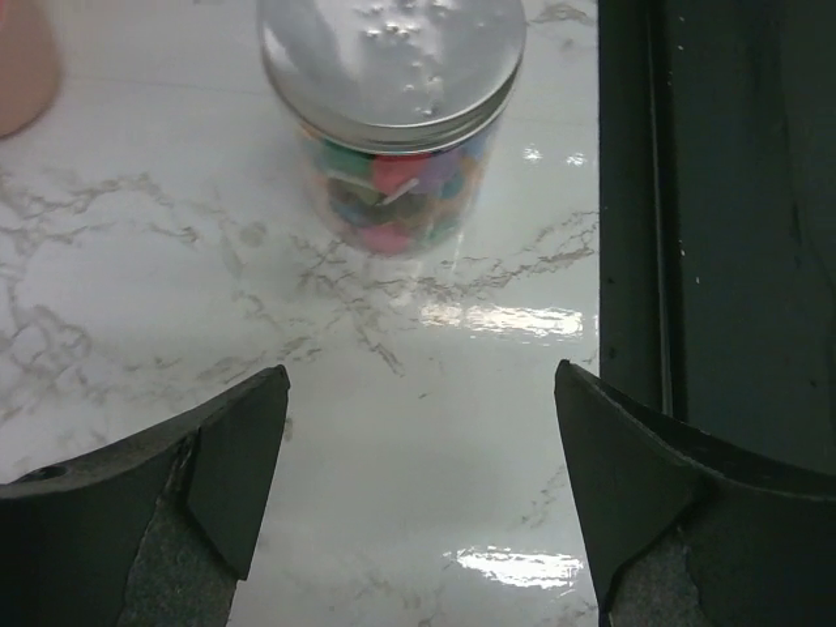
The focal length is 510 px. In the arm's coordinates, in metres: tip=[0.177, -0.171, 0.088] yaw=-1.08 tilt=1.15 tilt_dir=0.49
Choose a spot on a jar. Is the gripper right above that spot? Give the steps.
Jar: at (391, 143)
Spot straight below the gripper: (424, 406)
Offset right in the picture: about -0.008 m
Offset up in the picture: about 0.070 m
Picture right, in the arm's axes = (cos(yaw), sin(yaw)) = (cos(-1.08), sin(-1.08)) = (0.471, -0.882)
Picture up, in the arm's axes = (-sin(yaw), cos(yaw)) = (0.882, 0.471)
Move = offset right * picture right + offset up * picture up = -0.008 * (0.471, -0.882) + 0.070 * (0.882, 0.471) = (0.058, 0.040) m
New position = tip + move = (0.177, -0.171) + (0.058, 0.040) = (0.235, -0.131) m
Length of the move = sqrt(0.058^2 + 0.040^2) = 0.070 m
Lined up (within 0.02 m)? 0.070 >= 0.02, so no
